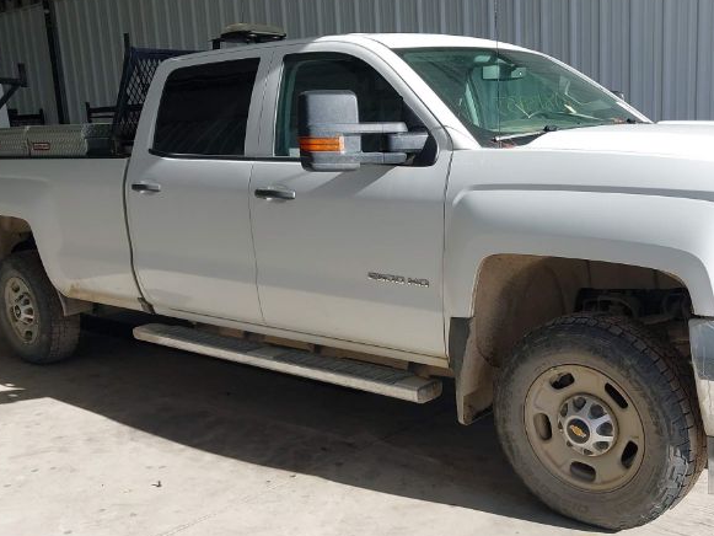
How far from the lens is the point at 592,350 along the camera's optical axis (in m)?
3.25

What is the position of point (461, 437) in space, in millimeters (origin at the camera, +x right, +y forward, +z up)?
(569, 4617, -922)

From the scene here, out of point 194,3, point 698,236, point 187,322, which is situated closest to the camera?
point 698,236

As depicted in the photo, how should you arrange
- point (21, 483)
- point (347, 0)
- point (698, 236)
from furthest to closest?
point (347, 0), point (21, 483), point (698, 236)

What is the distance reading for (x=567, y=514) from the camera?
3.49 metres

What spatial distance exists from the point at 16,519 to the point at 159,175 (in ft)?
6.37

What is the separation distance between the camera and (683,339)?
3420mm

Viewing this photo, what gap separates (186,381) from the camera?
5.89m

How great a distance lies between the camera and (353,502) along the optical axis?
3.88m

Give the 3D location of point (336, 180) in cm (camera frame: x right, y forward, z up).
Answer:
(-9, 399, 41)

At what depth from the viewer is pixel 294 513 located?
381 cm

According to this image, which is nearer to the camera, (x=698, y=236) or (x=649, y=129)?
(x=698, y=236)

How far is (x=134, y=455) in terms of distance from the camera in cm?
462

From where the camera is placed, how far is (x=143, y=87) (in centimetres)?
597

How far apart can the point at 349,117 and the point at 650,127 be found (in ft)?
4.57

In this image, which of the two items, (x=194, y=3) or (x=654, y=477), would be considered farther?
(x=194, y=3)

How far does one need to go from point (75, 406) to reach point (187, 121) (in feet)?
6.49

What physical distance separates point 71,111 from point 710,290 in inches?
540

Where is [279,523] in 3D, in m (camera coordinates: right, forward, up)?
(-0.33, 3.72, -1.11)

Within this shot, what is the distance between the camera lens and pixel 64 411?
542 cm

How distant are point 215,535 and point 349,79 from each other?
217cm

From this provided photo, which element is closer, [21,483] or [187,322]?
[21,483]

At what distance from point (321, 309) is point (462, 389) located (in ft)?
2.83
